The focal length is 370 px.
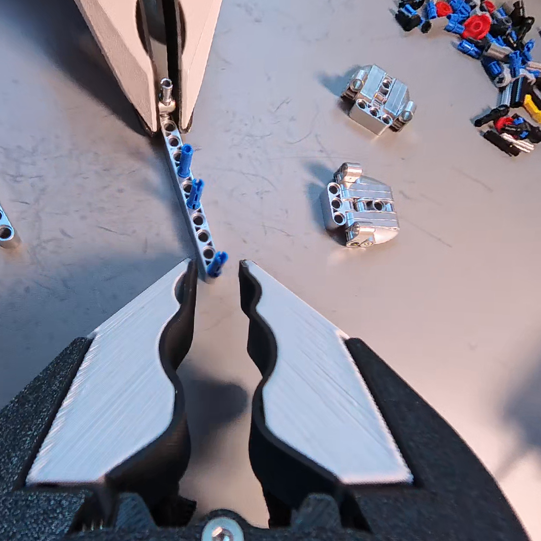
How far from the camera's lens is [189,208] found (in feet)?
0.538

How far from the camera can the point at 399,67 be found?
0.256 metres

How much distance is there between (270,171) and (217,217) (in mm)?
40

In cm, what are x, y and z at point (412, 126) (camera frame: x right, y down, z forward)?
(8.1, -8.3, 24.2)

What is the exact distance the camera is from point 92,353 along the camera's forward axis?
84 mm

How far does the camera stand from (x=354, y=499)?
0.060 metres

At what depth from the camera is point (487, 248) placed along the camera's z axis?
0.228m

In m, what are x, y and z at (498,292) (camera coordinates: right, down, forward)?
(0.121, 0.014, 0.219)

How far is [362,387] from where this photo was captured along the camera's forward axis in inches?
3.28

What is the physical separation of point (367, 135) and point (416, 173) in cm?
3.5

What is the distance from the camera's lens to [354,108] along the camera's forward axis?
0.726 feet

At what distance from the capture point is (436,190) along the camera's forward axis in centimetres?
23.0

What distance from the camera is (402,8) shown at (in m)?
0.271

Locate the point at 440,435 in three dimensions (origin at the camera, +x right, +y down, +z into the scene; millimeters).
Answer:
(32, 33, 74)
